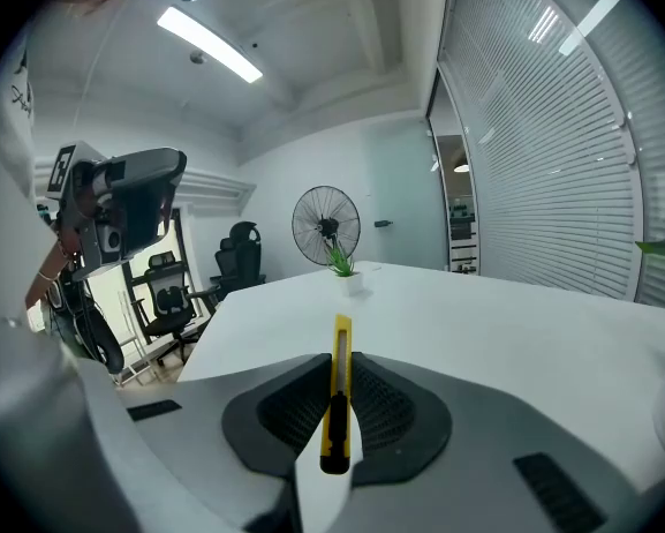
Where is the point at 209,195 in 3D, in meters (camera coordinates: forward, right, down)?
(2.392, -1.983, -1.138)

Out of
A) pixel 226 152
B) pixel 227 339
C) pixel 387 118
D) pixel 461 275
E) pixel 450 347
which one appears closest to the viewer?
pixel 450 347

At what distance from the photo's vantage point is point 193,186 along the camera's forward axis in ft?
6.848

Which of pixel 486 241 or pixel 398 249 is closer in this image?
pixel 486 241

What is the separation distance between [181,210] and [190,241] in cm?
52.2

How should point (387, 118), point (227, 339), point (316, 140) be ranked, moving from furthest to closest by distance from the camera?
point (316, 140) → point (387, 118) → point (227, 339)

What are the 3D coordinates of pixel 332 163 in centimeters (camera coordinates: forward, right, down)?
(220.6, -1.0, -141.8)

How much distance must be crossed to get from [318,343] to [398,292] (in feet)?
0.714

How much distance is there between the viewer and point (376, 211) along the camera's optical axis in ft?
7.036

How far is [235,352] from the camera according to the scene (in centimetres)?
23.6

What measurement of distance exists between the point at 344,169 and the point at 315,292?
7.204ft

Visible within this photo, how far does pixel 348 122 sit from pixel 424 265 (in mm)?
2200

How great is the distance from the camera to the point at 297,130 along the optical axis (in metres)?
2.286

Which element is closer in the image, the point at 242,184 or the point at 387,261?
the point at 387,261

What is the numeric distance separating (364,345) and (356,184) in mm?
2289

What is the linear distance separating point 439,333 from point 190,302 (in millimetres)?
2414

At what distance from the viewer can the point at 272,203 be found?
105.82 inches

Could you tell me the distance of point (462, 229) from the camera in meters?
1.925

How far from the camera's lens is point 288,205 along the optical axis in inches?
101.89

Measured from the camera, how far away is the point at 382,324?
0.834ft

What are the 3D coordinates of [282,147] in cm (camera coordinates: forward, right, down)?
(242.5, -79.8, -188.8)

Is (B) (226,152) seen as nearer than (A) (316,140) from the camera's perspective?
No

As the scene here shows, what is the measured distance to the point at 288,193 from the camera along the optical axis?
2.543 m
